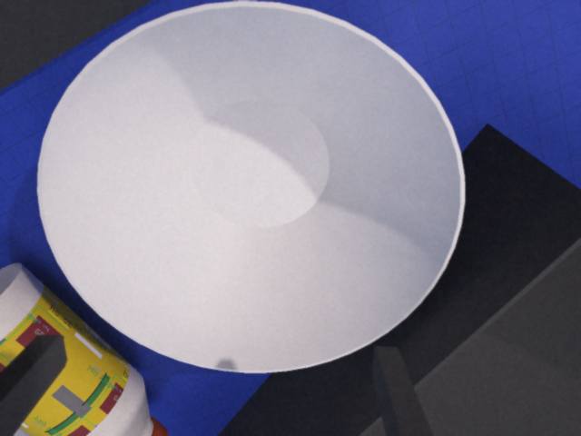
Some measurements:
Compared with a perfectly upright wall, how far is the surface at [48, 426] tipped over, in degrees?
roughly 83°

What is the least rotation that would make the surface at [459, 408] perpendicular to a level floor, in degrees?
roughly 90°

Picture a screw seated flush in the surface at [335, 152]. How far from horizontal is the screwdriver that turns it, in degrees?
roughly 42°

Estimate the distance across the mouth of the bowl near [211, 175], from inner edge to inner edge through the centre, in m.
roughly 0.144 m

